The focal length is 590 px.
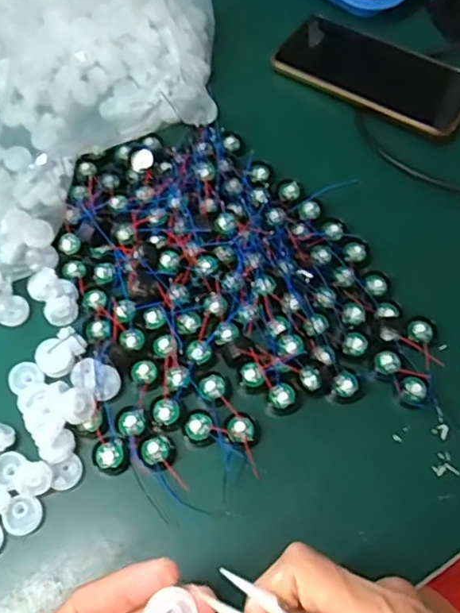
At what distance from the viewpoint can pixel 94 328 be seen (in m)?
0.391

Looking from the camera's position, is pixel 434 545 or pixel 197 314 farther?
pixel 197 314

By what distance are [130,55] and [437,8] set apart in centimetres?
29.3

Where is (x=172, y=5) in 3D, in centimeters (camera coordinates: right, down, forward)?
(-5.0, -25.6, 48.6)

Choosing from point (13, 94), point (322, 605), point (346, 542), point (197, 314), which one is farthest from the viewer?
point (13, 94)

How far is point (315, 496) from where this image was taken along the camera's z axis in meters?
0.359

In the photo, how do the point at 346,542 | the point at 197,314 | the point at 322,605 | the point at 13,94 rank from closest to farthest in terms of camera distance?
the point at 322,605 → the point at 346,542 → the point at 197,314 → the point at 13,94

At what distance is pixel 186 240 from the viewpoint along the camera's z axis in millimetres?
411

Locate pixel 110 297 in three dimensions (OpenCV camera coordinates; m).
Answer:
(-0.081, -0.006, 0.400)

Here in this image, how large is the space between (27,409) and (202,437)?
10.6cm

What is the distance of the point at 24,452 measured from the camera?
35.9 cm

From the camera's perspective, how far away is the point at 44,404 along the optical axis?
35.7 cm

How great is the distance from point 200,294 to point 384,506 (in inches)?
6.71

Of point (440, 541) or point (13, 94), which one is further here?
point (13, 94)

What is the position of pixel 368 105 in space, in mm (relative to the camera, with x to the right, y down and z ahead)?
(113, -166, 480)

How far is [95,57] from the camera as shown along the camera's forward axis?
0.478 metres

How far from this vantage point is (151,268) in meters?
0.390

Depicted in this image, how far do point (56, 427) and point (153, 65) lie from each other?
1.000ft

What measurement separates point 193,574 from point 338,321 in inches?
6.85

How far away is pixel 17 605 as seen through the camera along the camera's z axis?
1.084 feet

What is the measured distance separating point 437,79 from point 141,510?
401mm

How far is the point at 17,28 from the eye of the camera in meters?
0.490
